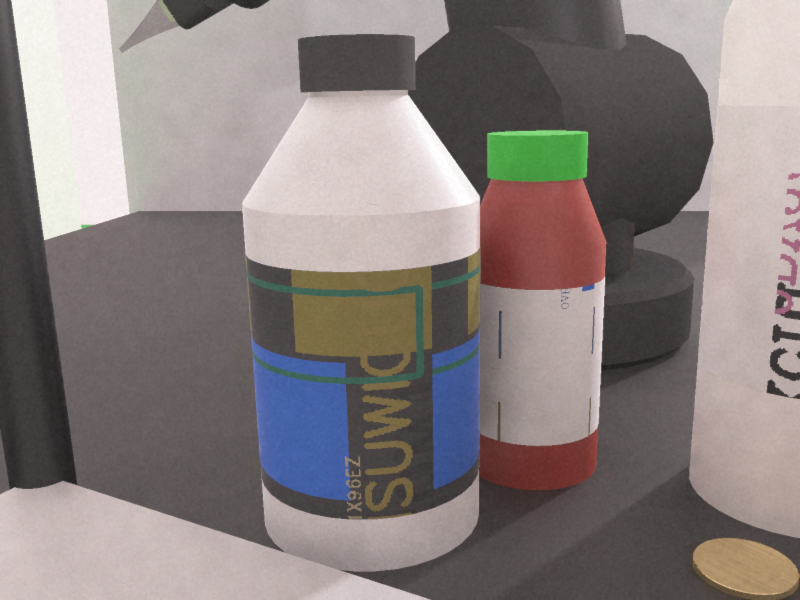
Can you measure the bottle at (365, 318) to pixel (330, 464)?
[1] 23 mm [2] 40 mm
2
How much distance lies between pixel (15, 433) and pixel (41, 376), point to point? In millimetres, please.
18 mm
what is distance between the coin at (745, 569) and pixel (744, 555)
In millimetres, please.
7 mm
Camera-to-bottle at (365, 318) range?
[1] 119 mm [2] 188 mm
2
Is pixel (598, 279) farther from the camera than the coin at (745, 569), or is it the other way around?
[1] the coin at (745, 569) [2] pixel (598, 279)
2
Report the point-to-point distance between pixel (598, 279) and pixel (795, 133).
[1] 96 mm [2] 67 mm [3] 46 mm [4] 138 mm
2
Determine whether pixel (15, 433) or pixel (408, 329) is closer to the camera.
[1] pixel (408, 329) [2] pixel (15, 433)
1
